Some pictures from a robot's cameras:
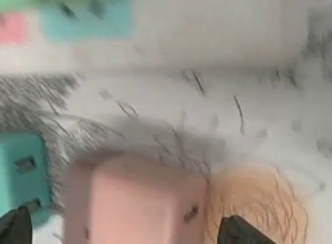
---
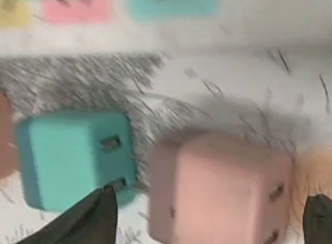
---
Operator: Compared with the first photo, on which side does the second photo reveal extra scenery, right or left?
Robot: Left.
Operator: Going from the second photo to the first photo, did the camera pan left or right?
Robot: Right.
